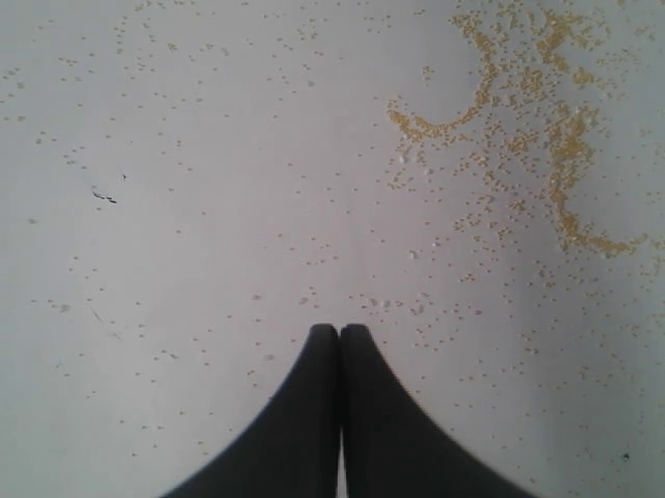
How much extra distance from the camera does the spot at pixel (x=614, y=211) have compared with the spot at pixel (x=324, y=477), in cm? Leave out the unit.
26.6
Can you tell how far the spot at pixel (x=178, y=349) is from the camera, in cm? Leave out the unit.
30.8
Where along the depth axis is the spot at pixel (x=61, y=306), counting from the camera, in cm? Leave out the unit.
30.2
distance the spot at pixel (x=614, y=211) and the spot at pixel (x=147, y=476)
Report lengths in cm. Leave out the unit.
33.2
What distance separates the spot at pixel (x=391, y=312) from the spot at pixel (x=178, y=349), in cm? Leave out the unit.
13.1
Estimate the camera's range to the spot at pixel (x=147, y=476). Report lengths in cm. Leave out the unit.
30.8
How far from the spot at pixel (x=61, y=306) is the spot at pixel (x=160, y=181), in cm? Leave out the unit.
9.3
